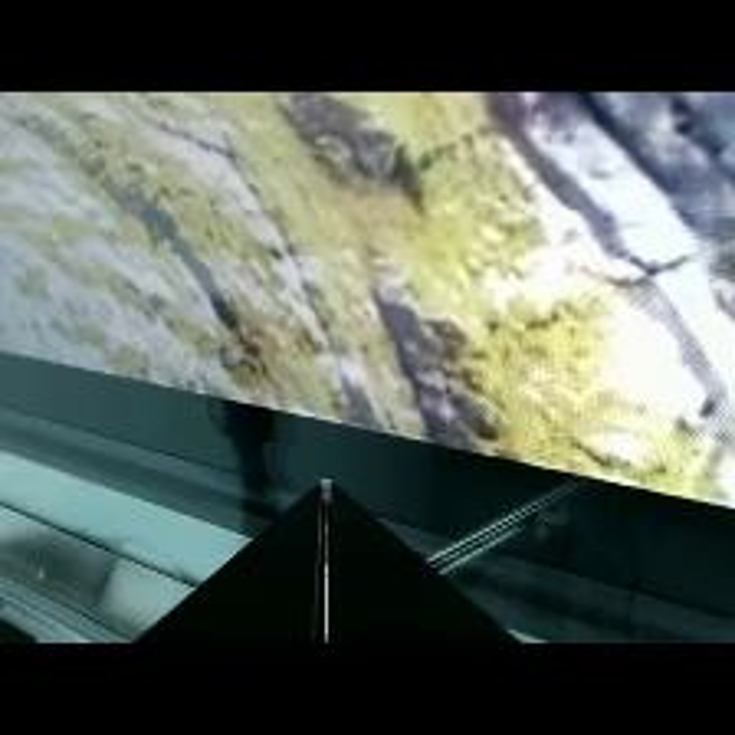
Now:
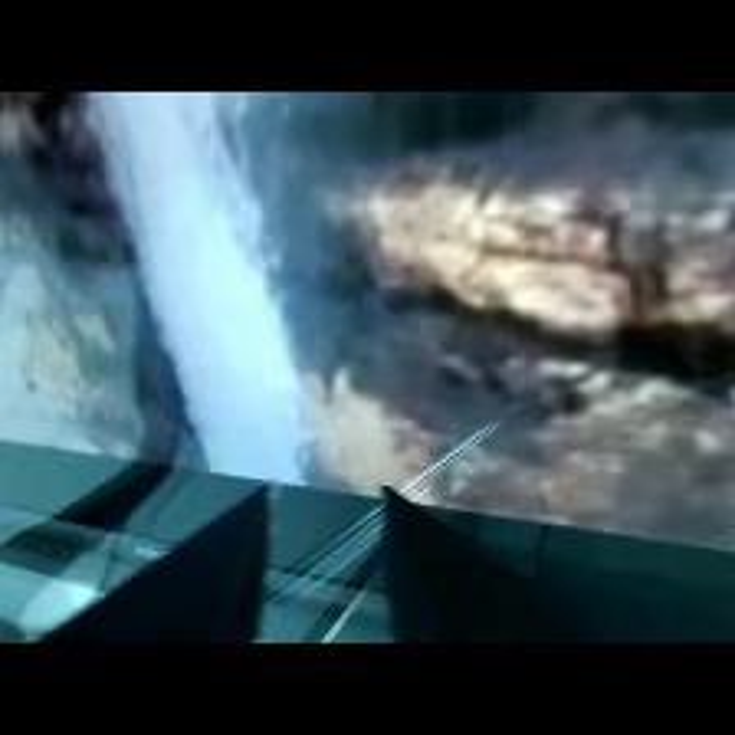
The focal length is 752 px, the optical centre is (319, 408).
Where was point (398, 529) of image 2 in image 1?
on the gripper
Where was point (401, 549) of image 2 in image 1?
on the gripper
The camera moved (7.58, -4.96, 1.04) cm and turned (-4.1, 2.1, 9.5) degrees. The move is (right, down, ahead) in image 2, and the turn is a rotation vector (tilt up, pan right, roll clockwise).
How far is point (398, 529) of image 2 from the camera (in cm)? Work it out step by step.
Match in image 1: it moves with the camera, so can't triangulate
Depth by eye ~ 14.8 cm
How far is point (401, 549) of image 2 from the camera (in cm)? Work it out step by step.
Match in image 1: it moves with the camera, so can't triangulate
Depth by eye ~ 14.7 cm
